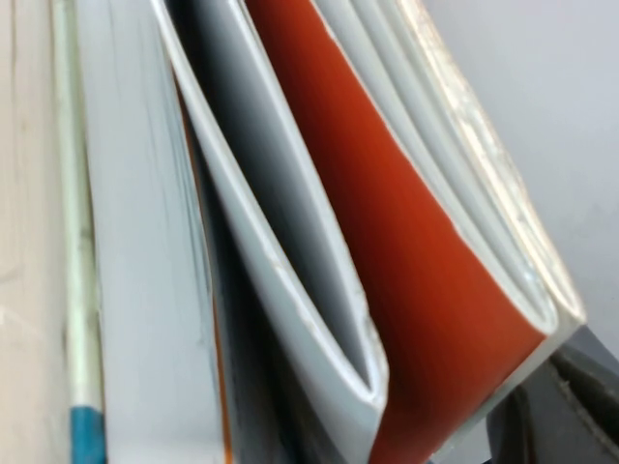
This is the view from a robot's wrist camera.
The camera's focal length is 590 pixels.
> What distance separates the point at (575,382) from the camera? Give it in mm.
roughly 96 millimetres
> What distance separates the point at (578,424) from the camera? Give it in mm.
roughly 83 millimetres
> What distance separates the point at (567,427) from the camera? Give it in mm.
roughly 82 millimetres
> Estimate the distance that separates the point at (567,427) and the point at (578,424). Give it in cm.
roughly 0.2 centimetres
